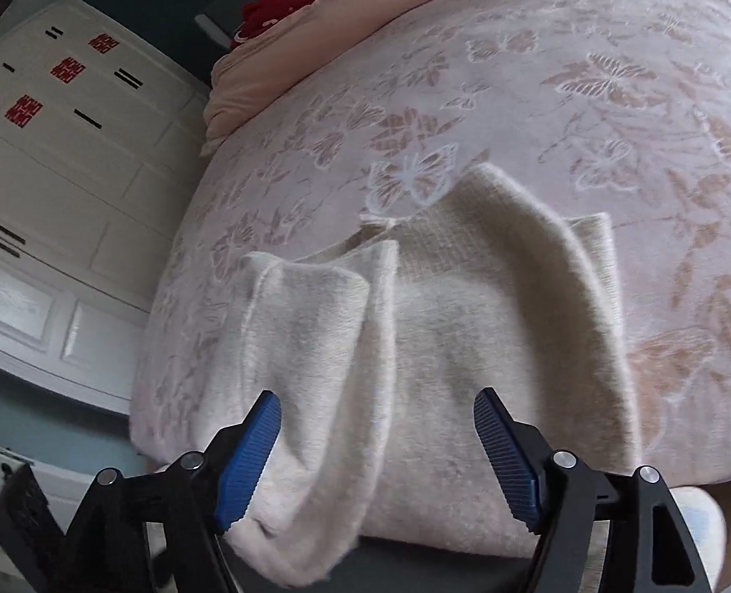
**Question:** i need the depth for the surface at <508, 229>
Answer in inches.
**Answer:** About 7.4 inches.

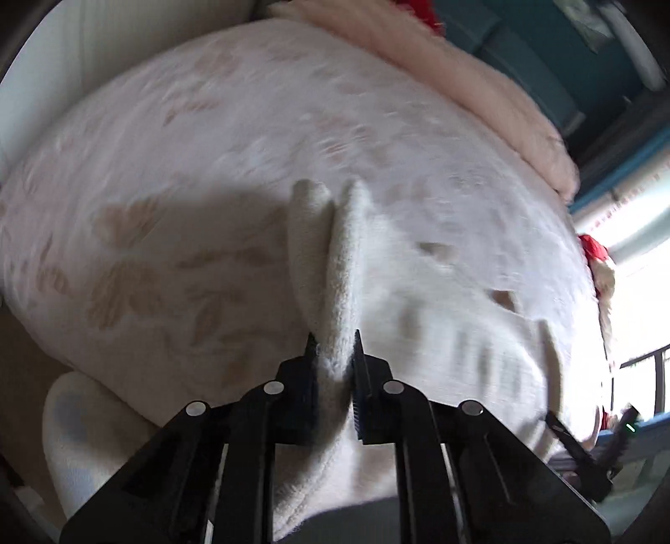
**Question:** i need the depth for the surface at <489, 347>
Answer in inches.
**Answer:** About 9.2 inches.

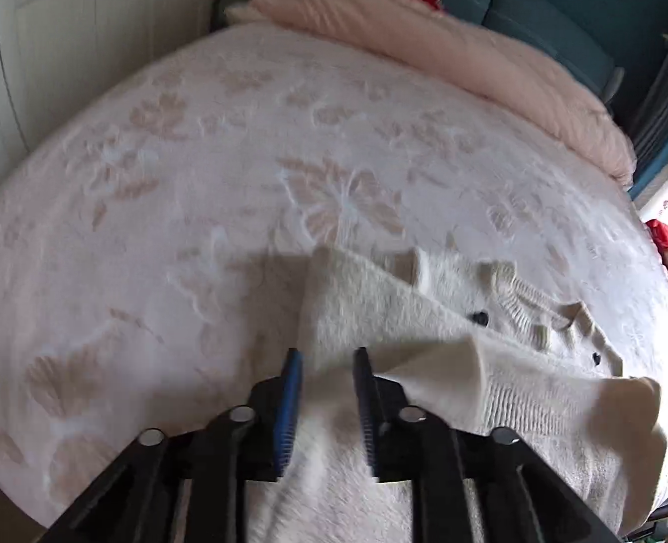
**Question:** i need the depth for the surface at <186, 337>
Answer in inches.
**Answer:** About 7.3 inches.

